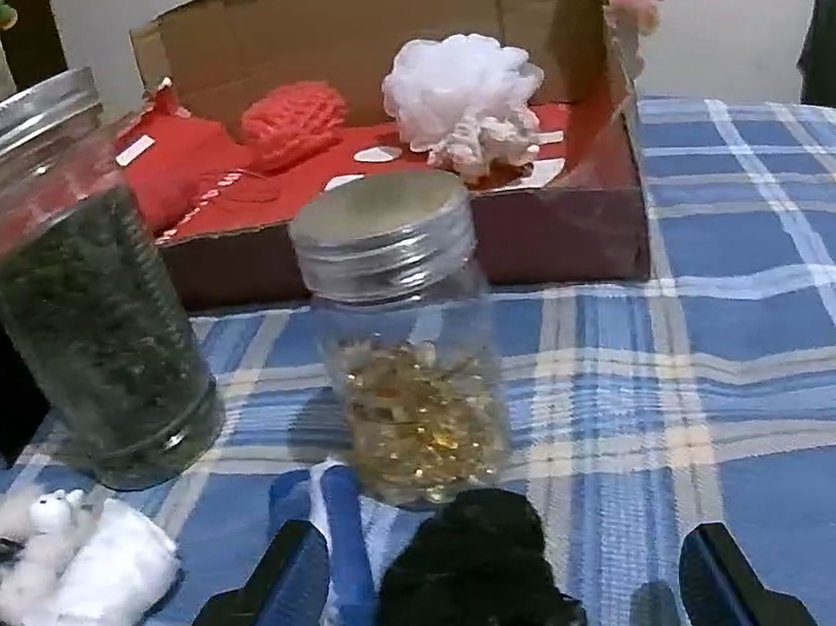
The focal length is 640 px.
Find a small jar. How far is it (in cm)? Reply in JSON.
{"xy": [388, 244], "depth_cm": 12.3}
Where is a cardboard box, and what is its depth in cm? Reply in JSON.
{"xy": [337, 17], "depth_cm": 40.7}
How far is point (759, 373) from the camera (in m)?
0.18
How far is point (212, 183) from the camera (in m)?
0.42
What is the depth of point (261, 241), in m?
0.23
